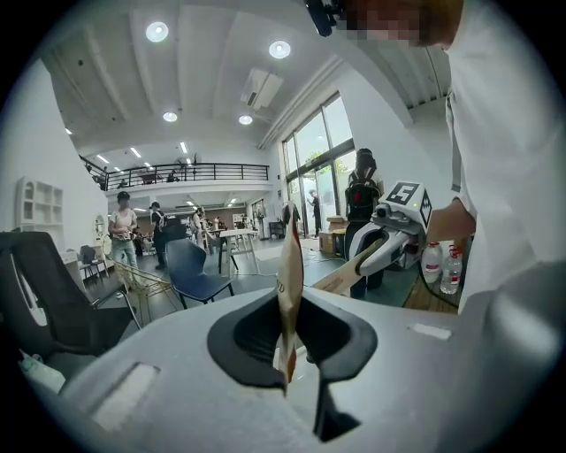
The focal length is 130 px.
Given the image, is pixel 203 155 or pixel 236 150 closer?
pixel 203 155

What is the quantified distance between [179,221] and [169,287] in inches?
75.79

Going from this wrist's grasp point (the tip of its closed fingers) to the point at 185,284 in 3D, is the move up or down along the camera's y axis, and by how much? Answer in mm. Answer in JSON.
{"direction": "down", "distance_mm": 500}

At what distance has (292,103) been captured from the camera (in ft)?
11.268

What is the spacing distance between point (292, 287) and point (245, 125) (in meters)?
6.462

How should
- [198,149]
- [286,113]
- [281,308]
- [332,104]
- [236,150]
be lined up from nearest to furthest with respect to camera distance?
1. [281,308]
2. [332,104]
3. [286,113]
4. [198,149]
5. [236,150]

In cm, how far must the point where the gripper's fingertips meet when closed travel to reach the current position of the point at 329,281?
7.2

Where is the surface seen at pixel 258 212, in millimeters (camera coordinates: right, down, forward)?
(-1226, -457, 6191)

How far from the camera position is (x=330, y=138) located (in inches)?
133.60

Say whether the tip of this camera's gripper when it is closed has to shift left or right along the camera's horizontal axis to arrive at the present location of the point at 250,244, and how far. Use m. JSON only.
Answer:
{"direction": "left", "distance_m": 0.584}

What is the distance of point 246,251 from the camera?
2.203 meters

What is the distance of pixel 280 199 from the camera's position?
219.36 inches

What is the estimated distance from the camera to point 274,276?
2.078 meters

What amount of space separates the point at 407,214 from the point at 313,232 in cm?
458.5

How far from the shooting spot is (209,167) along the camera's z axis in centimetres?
490.6

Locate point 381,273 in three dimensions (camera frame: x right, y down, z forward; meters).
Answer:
(1.155, 0.615, 1.324)

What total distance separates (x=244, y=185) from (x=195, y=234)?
10.026 feet

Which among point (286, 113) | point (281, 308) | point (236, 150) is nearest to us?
point (281, 308)

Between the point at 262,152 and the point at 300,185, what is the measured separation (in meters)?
2.789

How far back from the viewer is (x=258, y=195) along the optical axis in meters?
6.329

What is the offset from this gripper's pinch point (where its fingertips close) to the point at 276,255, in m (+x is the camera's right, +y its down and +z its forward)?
(-0.216, 0.773, 3.167)

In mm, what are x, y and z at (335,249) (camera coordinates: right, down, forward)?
(1120, 606, 2786)

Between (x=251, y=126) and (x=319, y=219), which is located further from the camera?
(x=251, y=126)

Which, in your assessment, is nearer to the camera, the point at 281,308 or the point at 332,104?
the point at 281,308

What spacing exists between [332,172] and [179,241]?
3.790m

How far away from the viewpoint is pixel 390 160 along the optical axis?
196.2 centimetres

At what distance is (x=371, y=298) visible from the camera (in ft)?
3.814
